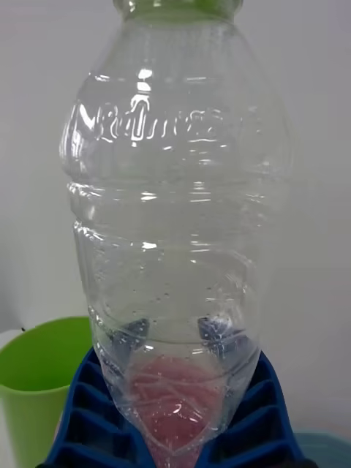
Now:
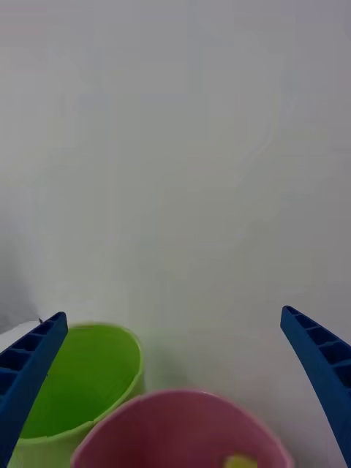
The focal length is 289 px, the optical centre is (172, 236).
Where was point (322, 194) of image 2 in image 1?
[257, 215]
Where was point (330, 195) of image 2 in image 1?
[262, 215]
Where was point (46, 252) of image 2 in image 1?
[36, 261]
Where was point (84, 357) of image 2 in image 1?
[72, 346]
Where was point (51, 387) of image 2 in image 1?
[42, 371]
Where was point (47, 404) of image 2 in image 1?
[39, 385]
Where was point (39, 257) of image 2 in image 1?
[28, 266]
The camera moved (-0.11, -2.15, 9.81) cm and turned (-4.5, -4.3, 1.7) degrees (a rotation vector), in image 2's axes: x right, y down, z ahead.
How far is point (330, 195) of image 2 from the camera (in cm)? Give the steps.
Same point in image 1: (262, 215)
Lens distortion: small
With the camera's turn undone = (262, 215) rotated by (4.5, 4.3, -1.7) degrees = (286, 188)
Disparity in x = 286 - 330 = -44 px
Pixels from centre = 286 - 172 = 114 px
Depth = (focal length * move right - pixels from centre * move ahead) / disparity = (289 * (-0.11) - 114 * 9.81) / (-44) = (-31.79 - 1118.34) / (-44) = -1150.13 / (-44) = 26.1 cm
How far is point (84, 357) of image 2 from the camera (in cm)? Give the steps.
Same point in image 1: (72, 346)
Lens distortion: small
With the camera's turn undone = (72, 346) rotated by (4.5, 4.3, -1.7) degrees = (101, 321)
Disparity in y = 321 - 357 = -36 px
Pixels from centre = 321 - 236 = 85 px
Depth = (focal length * move down - pixels from centre * move ahead) / disparity = (289 * (-2.15) - 85 * 9.81) / (-36) = (-621.35 - 833.85) / (-36) = -1455.2 / (-36) = 40.4 cm
